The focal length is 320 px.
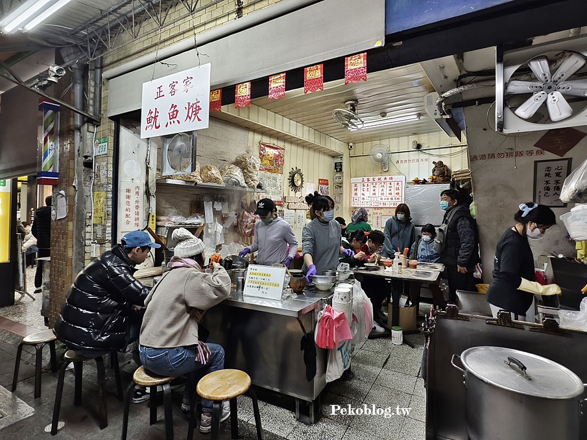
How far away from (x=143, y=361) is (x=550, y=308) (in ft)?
12.2

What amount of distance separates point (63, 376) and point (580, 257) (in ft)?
14.9

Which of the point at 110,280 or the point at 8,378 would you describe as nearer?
the point at 110,280

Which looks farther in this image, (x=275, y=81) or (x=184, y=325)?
(x=275, y=81)

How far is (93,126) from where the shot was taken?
4296 mm

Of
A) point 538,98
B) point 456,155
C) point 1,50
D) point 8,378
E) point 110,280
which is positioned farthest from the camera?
point 456,155

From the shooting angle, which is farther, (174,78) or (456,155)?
(456,155)

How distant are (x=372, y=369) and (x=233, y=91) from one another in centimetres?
338

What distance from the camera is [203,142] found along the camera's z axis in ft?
17.4

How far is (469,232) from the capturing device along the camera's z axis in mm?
4438

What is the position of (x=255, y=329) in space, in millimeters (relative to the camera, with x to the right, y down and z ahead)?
(-358, 1037, 2986)

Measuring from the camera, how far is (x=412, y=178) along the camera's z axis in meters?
7.93

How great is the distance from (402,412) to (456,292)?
5.79 ft

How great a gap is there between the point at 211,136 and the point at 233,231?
1798mm

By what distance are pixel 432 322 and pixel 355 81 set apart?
1.89 meters

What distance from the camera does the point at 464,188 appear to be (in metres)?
6.11

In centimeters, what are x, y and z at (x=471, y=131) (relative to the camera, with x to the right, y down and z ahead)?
(250, -124, 445)

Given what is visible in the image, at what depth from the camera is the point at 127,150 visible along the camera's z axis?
13.5 feet

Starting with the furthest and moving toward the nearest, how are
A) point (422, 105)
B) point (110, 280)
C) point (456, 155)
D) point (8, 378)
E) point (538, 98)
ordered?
point (456, 155) > point (422, 105) > point (8, 378) > point (110, 280) > point (538, 98)

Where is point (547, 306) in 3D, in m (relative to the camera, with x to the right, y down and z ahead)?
(2.82, 0.96, 3.51)

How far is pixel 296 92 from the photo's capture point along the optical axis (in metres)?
5.11

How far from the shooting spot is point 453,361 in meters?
2.09

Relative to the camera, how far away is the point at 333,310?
2.64m
